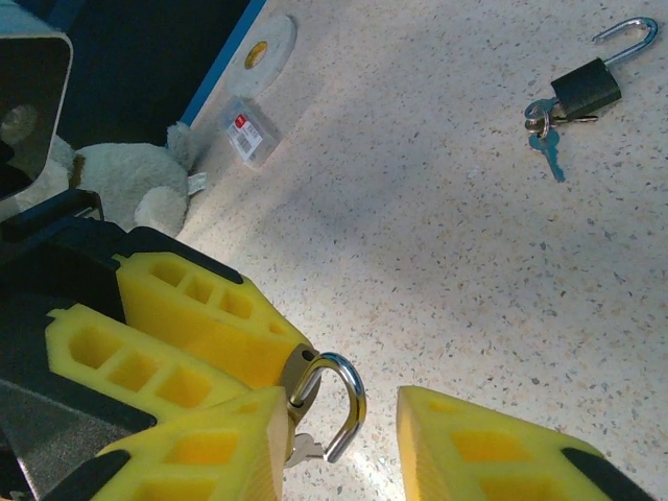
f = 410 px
Should I tell a person facing the camera to turn to their left from the key at column 305, row 449 to find the black padlock? Format: JSON
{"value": "yes"}

Which side edge of the image is the black padlock close to, left or right? Format: JSON
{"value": "right"}

If a robot cleared objects in order of distance from the camera, farthest first, would the black padlock be cleared before the key at column 305, row 449? Format: JSON
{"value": "yes"}

Is it false that the key at column 305, row 449 is closer to the camera than the black padlock? Format: JSON
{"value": "no"}

If you convert top-origin pixel y to y-up coordinates using y' = height - y, which has the larger y', the black padlock or the key at column 305, row 449? Format: JSON
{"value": "the black padlock"}

